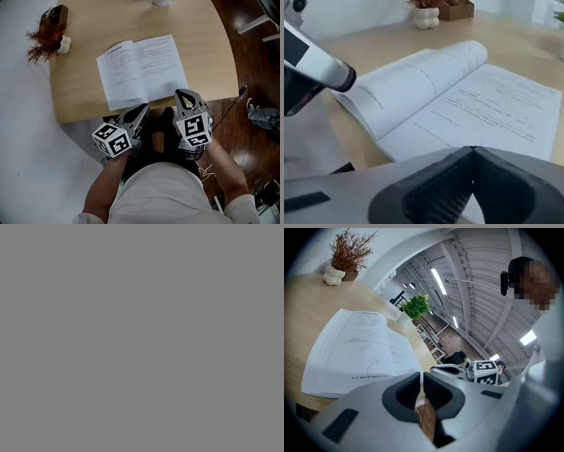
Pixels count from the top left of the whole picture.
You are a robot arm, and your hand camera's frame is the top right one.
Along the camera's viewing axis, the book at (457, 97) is 0.250 meters out.
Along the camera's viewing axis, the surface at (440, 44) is 0.448 meters out.
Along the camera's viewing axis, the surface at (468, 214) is 0.139 meters out.
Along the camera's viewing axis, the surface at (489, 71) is 0.298 meters out.
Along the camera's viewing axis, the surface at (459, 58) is 0.269 meters out.
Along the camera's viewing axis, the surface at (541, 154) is 0.163 meters out.
